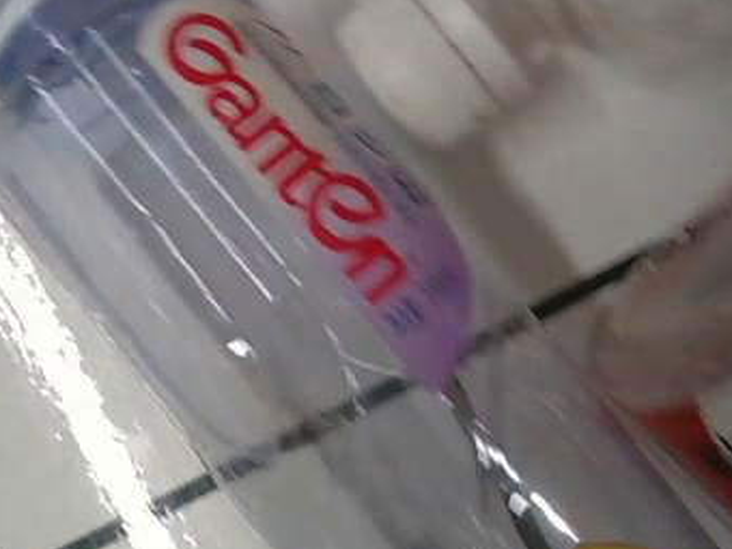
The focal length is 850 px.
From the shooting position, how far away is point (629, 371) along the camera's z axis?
0.129m

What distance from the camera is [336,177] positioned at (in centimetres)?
11.8

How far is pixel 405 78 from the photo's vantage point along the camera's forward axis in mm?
143

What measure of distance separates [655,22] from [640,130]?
2.0 cm

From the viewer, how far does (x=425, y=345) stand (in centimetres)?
11.8

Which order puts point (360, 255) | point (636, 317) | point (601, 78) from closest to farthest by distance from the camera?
point (360, 255), point (636, 317), point (601, 78)

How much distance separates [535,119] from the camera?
0.542 feet

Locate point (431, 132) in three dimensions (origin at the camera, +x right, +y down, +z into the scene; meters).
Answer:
(0.011, -0.024, 0.148)

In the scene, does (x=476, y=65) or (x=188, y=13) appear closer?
(x=188, y=13)

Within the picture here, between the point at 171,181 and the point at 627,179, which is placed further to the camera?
the point at 627,179

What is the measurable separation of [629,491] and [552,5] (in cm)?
9.1

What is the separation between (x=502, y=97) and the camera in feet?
0.477

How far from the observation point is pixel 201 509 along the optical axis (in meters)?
0.168

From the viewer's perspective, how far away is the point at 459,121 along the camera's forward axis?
0.146m

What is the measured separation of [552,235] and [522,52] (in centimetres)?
3.7

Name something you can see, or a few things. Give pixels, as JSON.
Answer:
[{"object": "clear purple-labelled bottle", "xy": [270, 315]}]

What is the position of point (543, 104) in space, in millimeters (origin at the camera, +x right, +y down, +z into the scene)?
(33, -32, 165)

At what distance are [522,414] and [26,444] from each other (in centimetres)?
9.9
